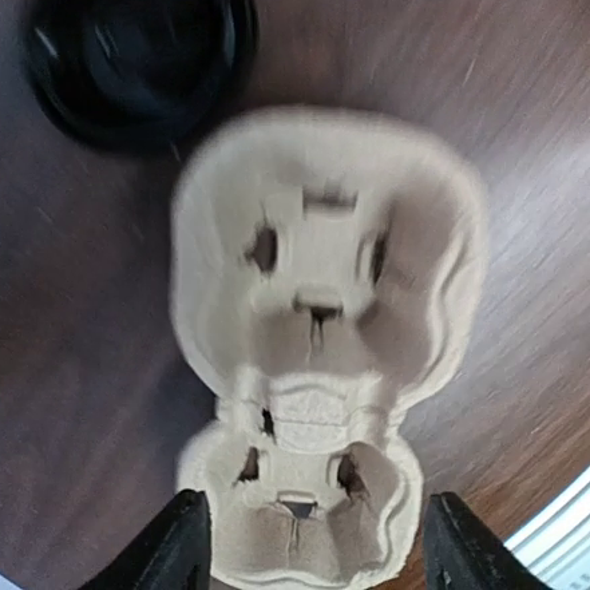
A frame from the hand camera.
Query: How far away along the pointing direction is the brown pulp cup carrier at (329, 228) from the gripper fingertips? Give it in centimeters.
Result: Close to 12.0 centimeters.
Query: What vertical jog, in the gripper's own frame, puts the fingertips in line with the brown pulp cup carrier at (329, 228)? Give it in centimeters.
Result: Move the gripper 2.9 centimeters up.
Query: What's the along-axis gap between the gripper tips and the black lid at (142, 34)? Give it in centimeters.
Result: 11.0 centimeters from the fingertips.
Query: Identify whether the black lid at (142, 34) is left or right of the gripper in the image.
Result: Left, I think.
